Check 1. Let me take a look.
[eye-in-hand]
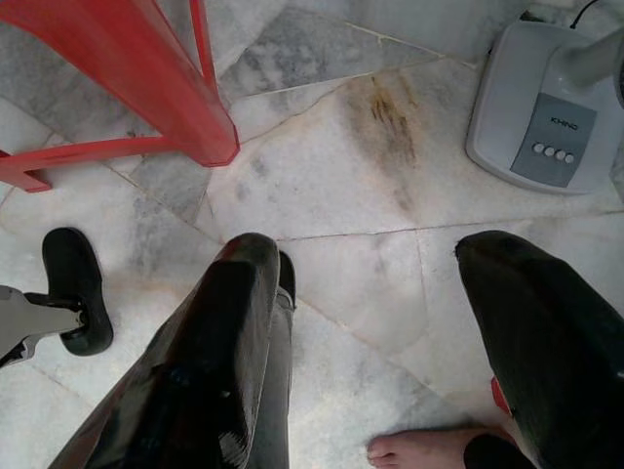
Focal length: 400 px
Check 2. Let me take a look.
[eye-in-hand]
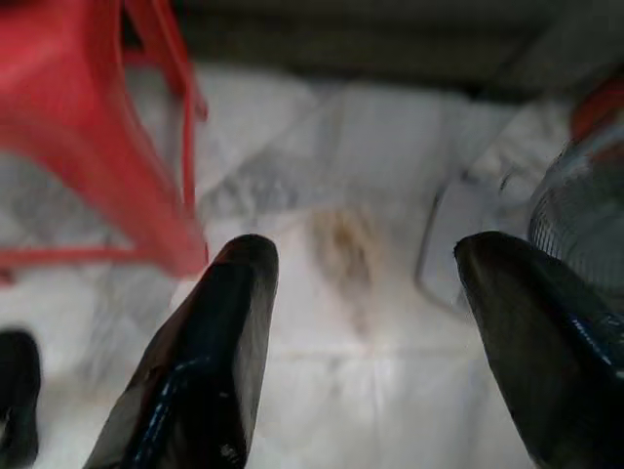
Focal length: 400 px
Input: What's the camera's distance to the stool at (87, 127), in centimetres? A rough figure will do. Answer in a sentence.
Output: The distance from the camera to the stool at (87, 127) is 28 cm.
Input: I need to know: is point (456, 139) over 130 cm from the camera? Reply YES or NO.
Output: NO
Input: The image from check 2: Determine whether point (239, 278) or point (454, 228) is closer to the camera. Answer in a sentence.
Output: From the camera's viewpoint, the closer of point (239, 278) and point (454, 228) is point (239, 278).
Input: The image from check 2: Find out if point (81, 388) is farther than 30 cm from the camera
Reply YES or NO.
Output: YES
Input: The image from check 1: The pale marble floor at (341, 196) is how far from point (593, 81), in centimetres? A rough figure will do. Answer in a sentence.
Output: In the real scene, point (593, 81) and the pale marble floor at (341, 196) are separated by 40 cm, point to point.
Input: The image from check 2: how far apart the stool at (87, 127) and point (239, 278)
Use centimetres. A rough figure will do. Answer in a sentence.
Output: As the crow flies, the stool at (87, 127) to point (239, 278) is 27 cm.
